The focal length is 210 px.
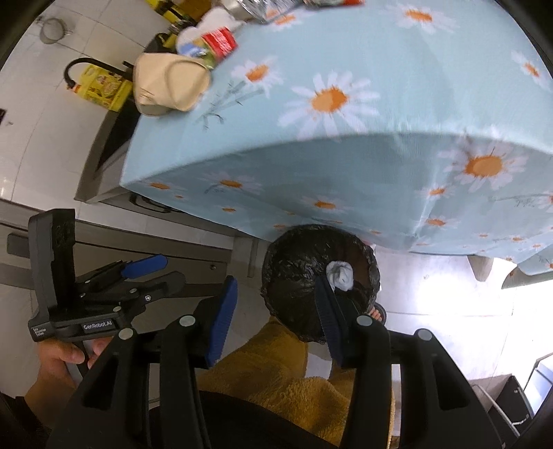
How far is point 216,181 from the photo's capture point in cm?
19.5

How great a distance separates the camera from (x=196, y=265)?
3.286 feet

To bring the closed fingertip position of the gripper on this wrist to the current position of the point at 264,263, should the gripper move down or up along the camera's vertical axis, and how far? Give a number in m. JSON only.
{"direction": "down", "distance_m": 0.040}

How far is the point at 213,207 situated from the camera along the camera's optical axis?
33.5cm

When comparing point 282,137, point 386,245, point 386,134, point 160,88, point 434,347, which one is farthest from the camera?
point 386,245

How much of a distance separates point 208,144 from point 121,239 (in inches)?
29.63

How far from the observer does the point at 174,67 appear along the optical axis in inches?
5.31

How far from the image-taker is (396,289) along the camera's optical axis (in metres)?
0.77

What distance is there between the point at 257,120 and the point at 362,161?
0.07 metres

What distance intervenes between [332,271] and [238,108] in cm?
43.8

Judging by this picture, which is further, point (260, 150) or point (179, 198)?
point (179, 198)

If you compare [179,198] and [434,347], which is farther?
[179,198]

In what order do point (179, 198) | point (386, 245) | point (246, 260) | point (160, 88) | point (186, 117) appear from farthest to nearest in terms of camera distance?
point (246, 260)
point (386, 245)
point (179, 198)
point (186, 117)
point (160, 88)

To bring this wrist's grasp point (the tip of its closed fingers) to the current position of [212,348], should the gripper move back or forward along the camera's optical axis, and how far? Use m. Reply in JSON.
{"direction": "back", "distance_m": 0.063}

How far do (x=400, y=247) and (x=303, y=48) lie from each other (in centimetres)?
42.9

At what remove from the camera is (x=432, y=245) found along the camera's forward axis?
0.31m

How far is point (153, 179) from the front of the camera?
203mm

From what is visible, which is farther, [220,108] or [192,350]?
[220,108]

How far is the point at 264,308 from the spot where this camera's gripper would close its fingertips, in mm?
996

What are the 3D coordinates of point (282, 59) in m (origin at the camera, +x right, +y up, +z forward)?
(0.006, 0.128, 0.122)

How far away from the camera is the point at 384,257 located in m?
0.81

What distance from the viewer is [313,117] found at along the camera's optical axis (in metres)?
0.10

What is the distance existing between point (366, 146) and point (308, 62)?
0.07 metres

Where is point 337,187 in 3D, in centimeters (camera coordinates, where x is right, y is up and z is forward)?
(5.0, 3.3, 15.8)

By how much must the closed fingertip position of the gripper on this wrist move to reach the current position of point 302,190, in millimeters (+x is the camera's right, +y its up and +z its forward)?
(24, 71, 54)

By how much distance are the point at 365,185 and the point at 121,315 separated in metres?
0.20

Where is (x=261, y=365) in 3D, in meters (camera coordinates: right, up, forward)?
(-0.024, -0.252, 0.332)
